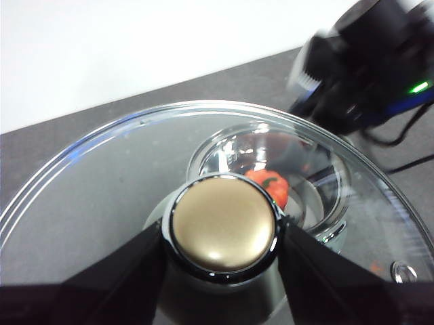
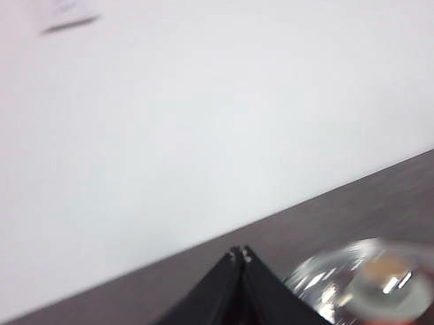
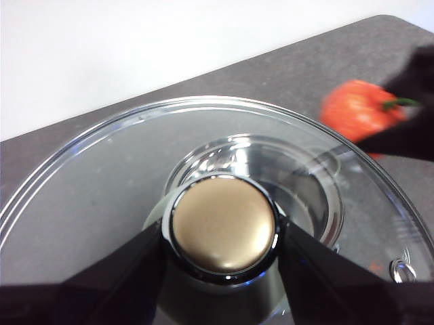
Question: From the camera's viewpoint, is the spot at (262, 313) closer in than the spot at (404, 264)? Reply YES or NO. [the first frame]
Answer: YES

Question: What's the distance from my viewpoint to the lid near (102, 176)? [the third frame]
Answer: 7.8 inches

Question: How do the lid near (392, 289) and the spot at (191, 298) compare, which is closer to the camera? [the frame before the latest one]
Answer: The spot at (191, 298)

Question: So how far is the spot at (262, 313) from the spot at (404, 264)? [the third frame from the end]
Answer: 4.1 inches

